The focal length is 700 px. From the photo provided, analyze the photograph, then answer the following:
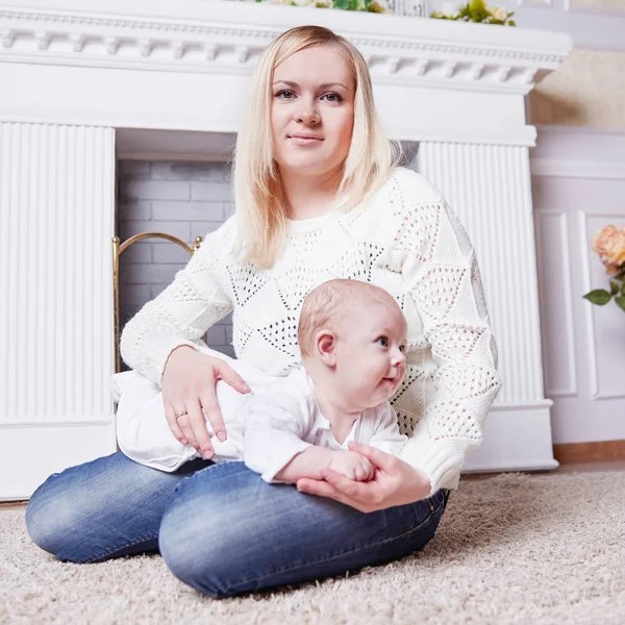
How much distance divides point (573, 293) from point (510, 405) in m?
0.63

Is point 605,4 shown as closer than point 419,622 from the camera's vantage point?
No

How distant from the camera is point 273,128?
121 cm

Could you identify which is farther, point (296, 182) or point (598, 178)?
point (598, 178)

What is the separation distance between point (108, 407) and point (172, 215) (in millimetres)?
757

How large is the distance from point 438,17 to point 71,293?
5.12 ft

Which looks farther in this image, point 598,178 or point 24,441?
point 598,178

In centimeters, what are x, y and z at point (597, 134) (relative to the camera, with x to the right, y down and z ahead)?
(115, -72, 284)

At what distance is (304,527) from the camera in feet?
2.91

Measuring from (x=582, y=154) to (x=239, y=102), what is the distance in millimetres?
1422

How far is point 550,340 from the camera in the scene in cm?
272

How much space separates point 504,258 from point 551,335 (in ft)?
1.46

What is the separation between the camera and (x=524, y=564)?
3.38ft

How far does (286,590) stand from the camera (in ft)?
3.03

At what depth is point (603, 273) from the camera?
2775 millimetres

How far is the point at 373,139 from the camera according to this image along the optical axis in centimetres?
117

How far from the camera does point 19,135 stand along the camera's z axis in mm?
2188

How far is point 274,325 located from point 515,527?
0.59 metres

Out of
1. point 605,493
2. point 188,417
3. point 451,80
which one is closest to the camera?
point 188,417

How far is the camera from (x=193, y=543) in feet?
2.83

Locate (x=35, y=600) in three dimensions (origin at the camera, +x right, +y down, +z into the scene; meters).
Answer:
(-0.36, 0.37, 0.91)

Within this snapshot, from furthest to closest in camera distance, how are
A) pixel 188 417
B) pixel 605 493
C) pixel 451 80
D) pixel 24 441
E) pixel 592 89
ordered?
1. pixel 592 89
2. pixel 451 80
3. pixel 24 441
4. pixel 605 493
5. pixel 188 417

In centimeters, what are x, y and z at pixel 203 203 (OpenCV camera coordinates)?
(-40, -40, 256)
